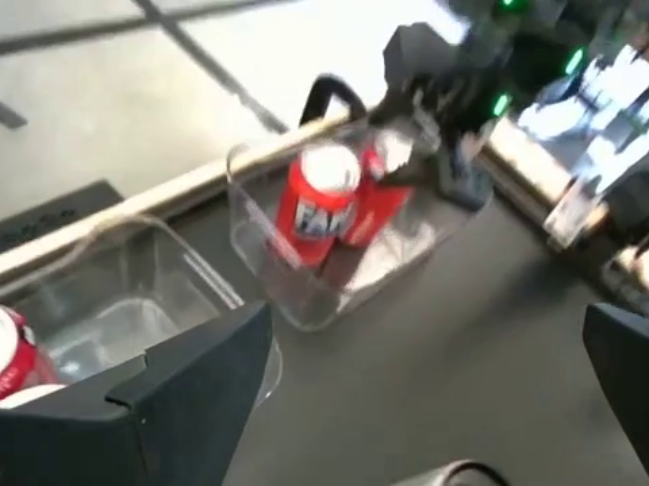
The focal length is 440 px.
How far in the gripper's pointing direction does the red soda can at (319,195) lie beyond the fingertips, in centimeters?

About 27.4 cm

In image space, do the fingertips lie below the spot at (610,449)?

No

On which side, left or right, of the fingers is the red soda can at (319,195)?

Left

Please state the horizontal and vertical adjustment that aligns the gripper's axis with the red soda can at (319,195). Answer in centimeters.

7.0 cm to the left / 3.1 cm down

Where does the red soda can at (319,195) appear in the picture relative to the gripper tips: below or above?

Above

